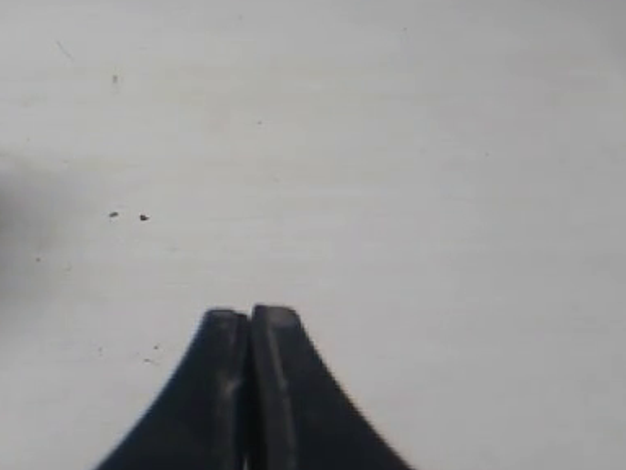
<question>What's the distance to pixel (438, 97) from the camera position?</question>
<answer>49.7cm</answer>
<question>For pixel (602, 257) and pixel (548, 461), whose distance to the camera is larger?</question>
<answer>pixel (602, 257)</answer>
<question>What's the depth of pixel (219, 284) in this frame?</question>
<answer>37.2cm</answer>
